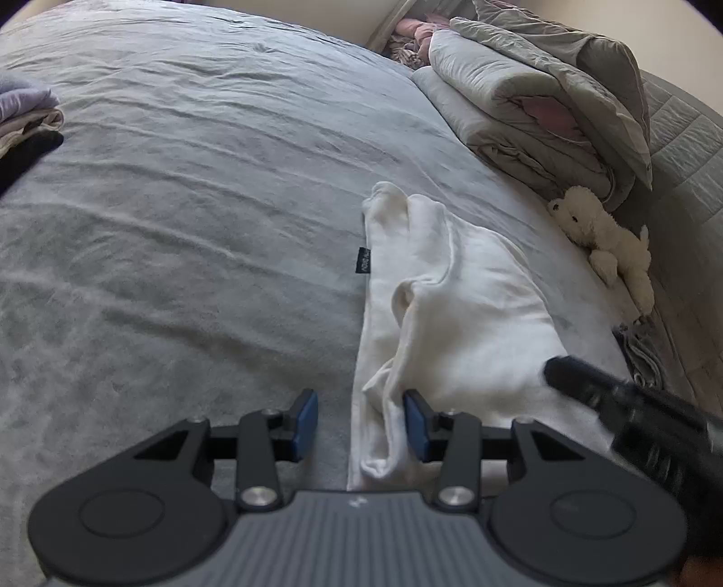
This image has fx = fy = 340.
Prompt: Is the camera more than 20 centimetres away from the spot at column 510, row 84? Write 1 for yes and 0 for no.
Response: 1

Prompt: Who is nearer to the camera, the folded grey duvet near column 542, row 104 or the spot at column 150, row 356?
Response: spot at column 150, row 356

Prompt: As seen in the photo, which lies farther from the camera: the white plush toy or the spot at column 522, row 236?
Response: white plush toy

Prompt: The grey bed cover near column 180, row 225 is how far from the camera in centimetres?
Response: 17.6

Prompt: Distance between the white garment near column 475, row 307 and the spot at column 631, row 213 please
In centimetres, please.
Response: 85.7

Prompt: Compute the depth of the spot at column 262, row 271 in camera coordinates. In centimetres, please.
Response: 18.7

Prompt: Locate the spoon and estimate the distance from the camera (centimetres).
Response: Not found

